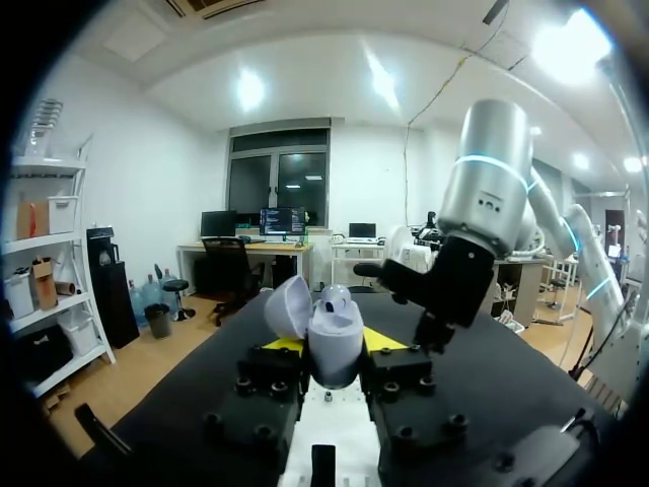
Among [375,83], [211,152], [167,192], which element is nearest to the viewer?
[375,83]

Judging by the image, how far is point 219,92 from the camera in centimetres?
169.8

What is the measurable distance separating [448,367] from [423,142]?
3117 millimetres

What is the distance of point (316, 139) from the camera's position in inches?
112.15

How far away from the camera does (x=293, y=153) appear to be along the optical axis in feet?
9.522

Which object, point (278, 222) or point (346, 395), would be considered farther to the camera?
point (278, 222)

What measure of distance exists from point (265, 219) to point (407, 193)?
6.145ft

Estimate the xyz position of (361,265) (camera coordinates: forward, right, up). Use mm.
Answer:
(2067, 267, -166)

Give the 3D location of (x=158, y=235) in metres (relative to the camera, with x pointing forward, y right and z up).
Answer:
(1.842, -2.018, 0.142)

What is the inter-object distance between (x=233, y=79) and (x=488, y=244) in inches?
99.18

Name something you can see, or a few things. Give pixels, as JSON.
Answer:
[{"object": "case", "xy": [335, 330]}]

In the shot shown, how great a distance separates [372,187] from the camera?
2756 mm

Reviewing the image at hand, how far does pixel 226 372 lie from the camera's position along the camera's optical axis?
26.4 centimetres

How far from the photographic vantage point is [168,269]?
2.025 m

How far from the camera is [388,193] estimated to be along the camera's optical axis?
274.0 cm

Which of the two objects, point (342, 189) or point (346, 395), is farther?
point (342, 189)

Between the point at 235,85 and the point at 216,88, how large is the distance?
0.768 feet

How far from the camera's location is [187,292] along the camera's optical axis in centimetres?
236.4
